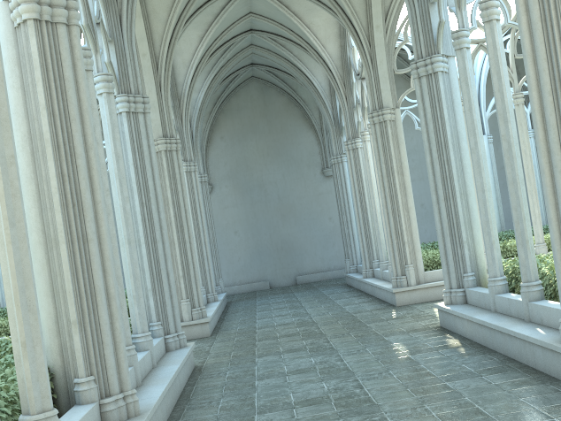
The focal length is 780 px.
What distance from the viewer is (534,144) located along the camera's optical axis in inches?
985

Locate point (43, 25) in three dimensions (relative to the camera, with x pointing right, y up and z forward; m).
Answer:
(-1.99, 1.56, 6.82)

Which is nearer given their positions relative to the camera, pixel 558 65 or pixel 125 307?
pixel 558 65

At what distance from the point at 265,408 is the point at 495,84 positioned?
174 inches

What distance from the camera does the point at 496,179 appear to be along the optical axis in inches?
984

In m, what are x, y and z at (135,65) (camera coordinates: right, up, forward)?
(-2.10, 2.12, 11.69)

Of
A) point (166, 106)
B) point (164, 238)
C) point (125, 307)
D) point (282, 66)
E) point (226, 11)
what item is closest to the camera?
point (125, 307)

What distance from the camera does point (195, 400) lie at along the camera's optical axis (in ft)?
30.1

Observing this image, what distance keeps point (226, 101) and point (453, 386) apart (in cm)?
2240

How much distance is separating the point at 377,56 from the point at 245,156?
43.5 feet

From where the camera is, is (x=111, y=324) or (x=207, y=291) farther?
(x=207, y=291)

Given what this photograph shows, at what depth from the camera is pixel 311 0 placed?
57.6ft

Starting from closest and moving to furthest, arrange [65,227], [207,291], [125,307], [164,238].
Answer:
1. [65,227]
2. [125,307]
3. [164,238]
4. [207,291]

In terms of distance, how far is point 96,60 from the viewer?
1001 cm

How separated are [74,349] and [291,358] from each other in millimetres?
4966

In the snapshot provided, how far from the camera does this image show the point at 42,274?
22.5 feet

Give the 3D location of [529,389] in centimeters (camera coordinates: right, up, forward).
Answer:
(228, -164, 702)

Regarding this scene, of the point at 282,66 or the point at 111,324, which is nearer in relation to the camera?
the point at 111,324

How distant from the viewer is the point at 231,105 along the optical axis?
29052mm

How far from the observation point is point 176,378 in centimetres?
957

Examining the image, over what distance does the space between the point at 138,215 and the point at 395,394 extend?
507 cm

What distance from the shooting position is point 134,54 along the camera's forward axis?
11.7m

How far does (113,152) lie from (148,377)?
2.80 metres
